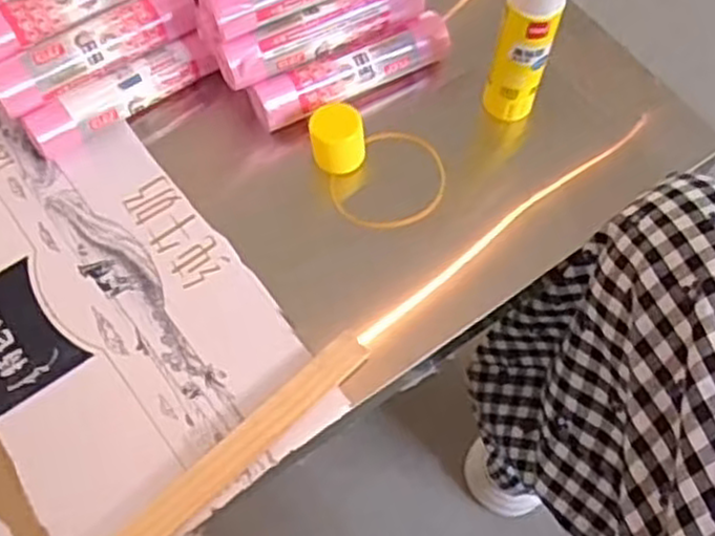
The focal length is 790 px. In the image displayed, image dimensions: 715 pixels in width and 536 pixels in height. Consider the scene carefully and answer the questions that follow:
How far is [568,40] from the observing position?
497 millimetres

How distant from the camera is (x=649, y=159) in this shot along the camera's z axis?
1.553 ft

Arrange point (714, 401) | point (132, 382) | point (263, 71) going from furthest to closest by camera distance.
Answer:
point (263, 71) > point (132, 382) > point (714, 401)

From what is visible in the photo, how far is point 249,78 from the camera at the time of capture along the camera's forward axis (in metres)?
0.439

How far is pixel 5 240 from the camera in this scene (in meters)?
0.434

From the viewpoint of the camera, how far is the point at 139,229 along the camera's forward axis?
43.9cm

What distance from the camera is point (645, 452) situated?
37.4cm

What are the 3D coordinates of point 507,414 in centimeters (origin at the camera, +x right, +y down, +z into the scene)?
(10.2, 10.0, 53.9)

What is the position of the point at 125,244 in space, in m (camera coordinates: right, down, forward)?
(-0.127, -0.013, 0.434)

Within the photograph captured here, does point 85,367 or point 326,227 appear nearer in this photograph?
point 85,367

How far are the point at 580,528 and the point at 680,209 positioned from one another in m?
0.190

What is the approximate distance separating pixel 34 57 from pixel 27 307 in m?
0.135

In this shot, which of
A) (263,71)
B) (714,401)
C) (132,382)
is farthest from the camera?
(263,71)

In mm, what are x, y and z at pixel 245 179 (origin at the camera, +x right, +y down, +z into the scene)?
(-68, -53, 479)

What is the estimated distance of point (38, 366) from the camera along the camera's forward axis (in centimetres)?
40.1

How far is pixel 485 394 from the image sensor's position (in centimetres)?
55.7

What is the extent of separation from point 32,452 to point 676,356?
12.21 inches

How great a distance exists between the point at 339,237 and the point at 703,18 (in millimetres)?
996

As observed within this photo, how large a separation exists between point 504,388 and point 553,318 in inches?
3.04

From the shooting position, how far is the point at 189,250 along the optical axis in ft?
1.417

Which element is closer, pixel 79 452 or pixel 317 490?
pixel 79 452

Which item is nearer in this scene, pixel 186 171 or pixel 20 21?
pixel 20 21

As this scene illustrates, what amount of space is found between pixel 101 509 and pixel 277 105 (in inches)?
9.17
